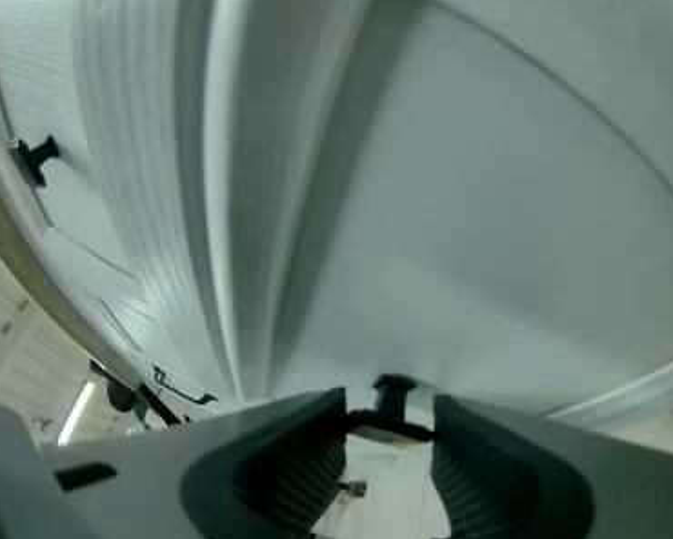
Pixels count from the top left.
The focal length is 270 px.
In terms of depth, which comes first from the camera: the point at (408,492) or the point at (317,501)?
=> The point at (317,501)
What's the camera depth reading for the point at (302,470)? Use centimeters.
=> 7.6 cm
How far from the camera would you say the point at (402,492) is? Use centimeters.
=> 59.5 cm
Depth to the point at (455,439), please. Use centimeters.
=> 7.9 cm
